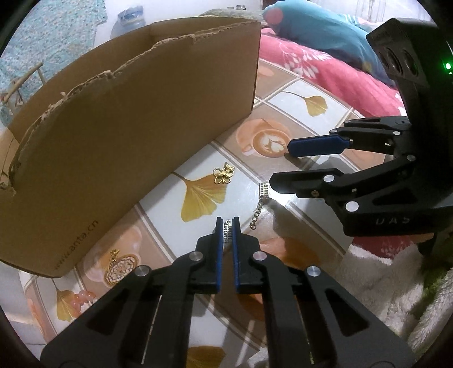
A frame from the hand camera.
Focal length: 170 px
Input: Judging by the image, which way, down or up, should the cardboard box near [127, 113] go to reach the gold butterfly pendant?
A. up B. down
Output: B
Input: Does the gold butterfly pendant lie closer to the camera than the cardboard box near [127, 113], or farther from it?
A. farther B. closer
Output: A
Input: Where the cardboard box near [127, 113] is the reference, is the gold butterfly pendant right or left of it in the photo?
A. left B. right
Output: B
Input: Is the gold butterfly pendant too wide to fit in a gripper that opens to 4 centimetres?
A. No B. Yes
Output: A
